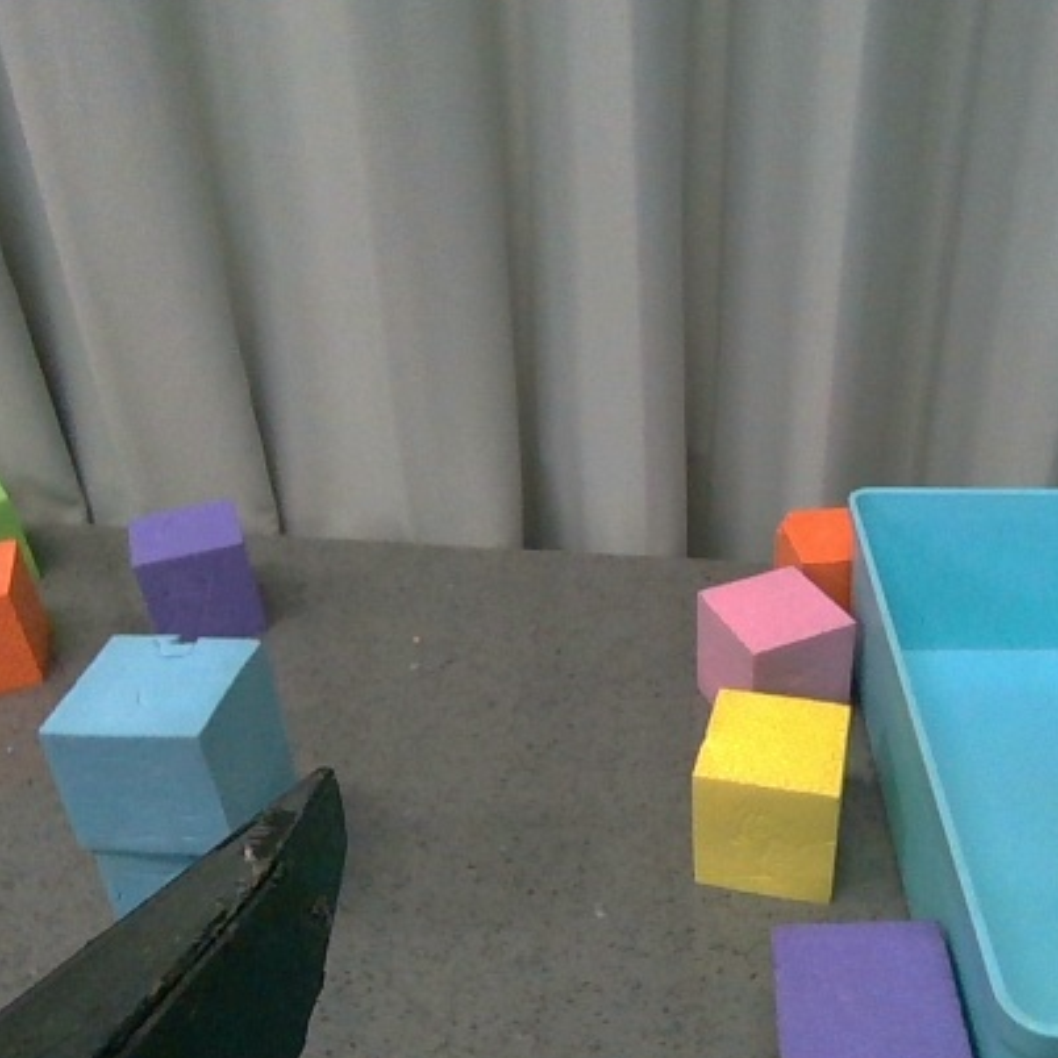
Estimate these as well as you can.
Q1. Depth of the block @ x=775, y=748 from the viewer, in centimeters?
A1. I'd say 43.5 cm.

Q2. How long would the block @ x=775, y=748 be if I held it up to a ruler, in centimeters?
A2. I'd put the block @ x=775, y=748 at 8.3 cm.

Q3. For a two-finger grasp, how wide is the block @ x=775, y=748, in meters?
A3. 0.058 m wide.

